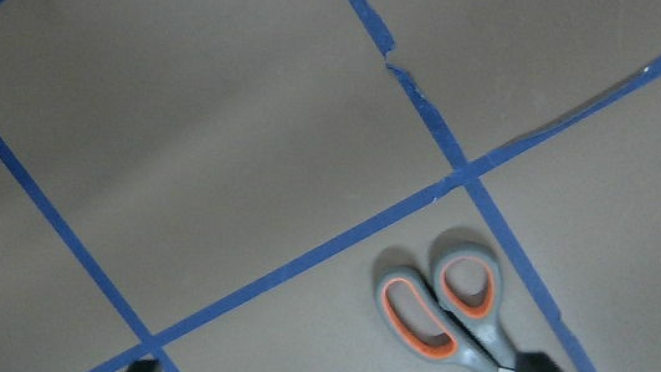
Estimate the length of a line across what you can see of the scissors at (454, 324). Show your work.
Real size ≈ 6.2 cm
Endpoints: (397, 335), (497, 316)
Apparent size = √((497 - 397)² + (335 - 316)²) = 102 px
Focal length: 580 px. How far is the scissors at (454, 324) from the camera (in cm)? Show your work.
Distance = focal length × real size / apparent size = 580 × 6.2 / 102 = 35.3 cm
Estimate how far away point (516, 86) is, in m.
0.318
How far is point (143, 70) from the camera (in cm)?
34.5
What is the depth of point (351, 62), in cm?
32.7
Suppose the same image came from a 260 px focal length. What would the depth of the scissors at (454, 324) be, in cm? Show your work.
Distance = focal length × real size / apparent size = 260 × 6.2 / 102 = 15.8 cm
